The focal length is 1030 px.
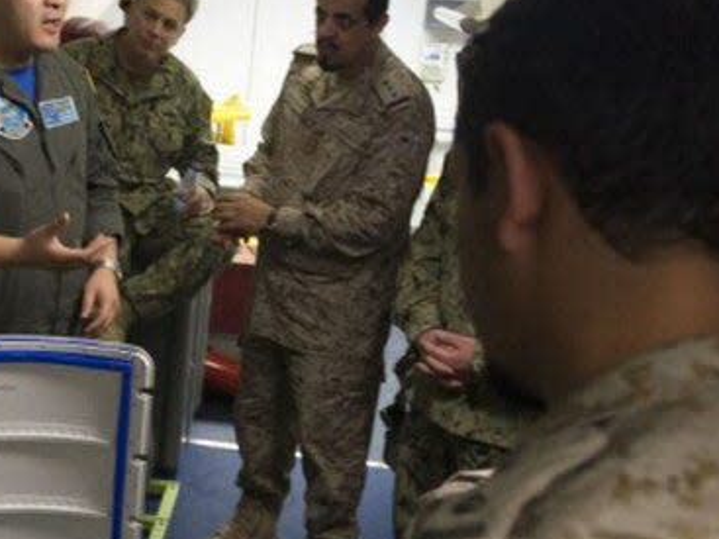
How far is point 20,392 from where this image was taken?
6.54 feet

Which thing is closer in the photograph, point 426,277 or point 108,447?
point 108,447

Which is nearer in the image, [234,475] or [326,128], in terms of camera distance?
[326,128]

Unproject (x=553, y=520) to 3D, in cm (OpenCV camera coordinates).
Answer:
(12, 16, 67)

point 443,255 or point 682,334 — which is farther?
point 443,255

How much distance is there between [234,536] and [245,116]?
307 cm

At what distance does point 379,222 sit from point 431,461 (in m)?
0.63

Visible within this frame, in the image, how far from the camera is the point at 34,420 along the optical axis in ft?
6.63

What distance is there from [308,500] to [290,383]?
0.34 meters

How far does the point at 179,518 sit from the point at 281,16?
154 inches

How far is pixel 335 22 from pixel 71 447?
129cm

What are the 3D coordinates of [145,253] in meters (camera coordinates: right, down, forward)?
(-0.65, -0.05, 3.15)

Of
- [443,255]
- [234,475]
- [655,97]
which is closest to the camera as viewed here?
[655,97]

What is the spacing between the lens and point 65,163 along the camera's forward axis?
2.39 metres

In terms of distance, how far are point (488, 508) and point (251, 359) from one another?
230 centimetres

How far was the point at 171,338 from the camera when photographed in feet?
11.5

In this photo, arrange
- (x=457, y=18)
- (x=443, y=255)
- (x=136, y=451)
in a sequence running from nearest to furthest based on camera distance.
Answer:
1. (x=136, y=451)
2. (x=443, y=255)
3. (x=457, y=18)

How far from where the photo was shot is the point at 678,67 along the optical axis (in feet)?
2.38

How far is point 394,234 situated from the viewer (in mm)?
2786

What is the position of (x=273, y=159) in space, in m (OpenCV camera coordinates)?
(-0.25, -0.32, 2.96)

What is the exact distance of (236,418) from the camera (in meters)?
3.02

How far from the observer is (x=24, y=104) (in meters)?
2.29

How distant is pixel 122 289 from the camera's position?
3.03 m
